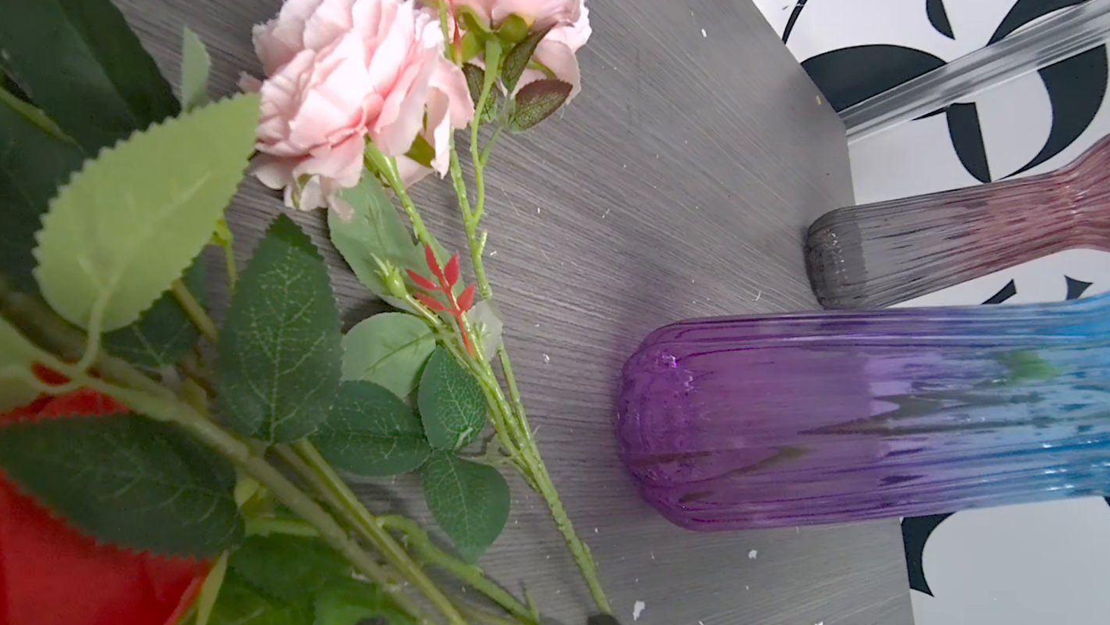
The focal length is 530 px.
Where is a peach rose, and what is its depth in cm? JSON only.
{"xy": [361, 76], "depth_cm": 14.5}
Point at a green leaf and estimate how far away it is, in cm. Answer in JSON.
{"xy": [282, 341], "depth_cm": 13.6}
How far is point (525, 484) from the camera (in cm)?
23.4
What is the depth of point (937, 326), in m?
0.198
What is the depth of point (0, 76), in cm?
11.6
